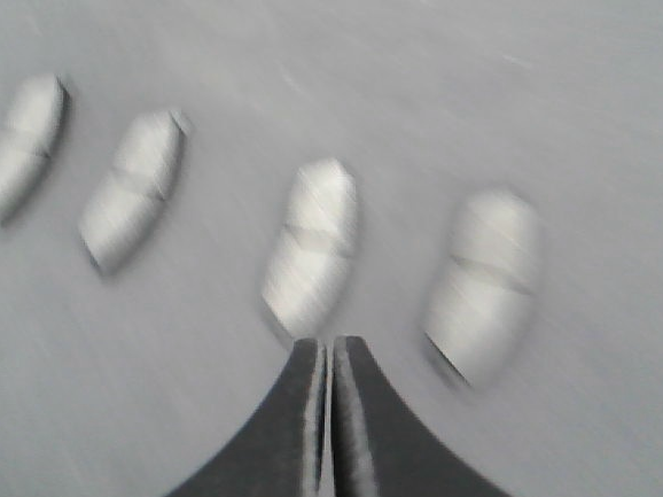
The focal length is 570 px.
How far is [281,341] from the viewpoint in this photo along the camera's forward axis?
1.041ft

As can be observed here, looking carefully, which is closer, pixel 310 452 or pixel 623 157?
pixel 310 452

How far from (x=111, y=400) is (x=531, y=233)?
9.93 inches

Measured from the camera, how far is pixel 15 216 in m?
0.373

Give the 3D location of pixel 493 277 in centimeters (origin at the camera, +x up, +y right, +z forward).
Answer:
(-1.5, 8.4, 29.5)

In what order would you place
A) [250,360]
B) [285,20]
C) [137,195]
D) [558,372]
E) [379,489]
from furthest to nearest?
[285,20], [137,195], [250,360], [558,372], [379,489]

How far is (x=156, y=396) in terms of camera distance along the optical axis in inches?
12.65

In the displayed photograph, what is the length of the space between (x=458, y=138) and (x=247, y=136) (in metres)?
0.131

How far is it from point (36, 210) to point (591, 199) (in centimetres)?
33.9

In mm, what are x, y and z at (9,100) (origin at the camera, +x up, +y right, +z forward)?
(105, -228, 404)

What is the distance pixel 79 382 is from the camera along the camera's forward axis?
0.332 m

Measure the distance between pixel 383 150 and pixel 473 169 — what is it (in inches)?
2.11

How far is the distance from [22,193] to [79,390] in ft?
0.445

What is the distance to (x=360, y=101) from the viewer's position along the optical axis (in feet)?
1.166

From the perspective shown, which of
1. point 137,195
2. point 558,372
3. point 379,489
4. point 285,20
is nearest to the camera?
point 379,489

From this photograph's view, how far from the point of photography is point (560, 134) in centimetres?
32.8

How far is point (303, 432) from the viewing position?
0.268ft

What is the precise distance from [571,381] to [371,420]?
0.773 ft

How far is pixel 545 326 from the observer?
0.297 metres

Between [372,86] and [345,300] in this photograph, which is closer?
[345,300]

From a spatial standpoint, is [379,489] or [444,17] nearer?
[379,489]

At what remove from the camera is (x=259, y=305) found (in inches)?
12.81

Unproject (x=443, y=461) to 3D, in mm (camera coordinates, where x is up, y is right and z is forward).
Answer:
(-27, 14, 74)
